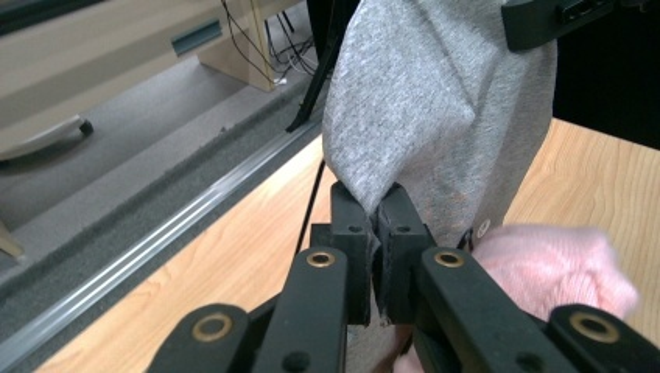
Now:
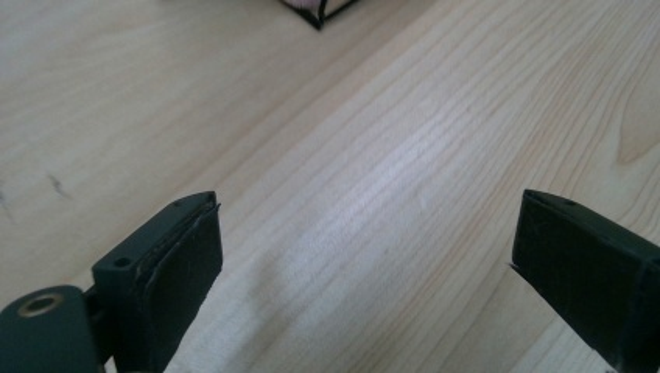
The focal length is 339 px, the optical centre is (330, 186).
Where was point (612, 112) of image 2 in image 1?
out of view
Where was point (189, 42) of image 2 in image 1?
out of view
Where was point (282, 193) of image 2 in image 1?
out of view
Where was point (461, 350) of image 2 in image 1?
out of view
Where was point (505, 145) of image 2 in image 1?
out of view
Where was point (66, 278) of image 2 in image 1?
out of view
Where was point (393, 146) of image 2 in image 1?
out of view
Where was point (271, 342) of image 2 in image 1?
out of view
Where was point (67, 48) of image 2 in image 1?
out of view
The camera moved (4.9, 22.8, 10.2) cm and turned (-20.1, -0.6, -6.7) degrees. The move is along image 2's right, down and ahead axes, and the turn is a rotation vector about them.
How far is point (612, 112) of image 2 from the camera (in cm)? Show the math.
In image 1: out of view, so can't triangulate
Depth by eye ≈ 15.9 cm
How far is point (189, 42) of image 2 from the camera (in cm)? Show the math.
In image 1: out of view, so can't triangulate
Depth by eye ≈ 17.9 cm
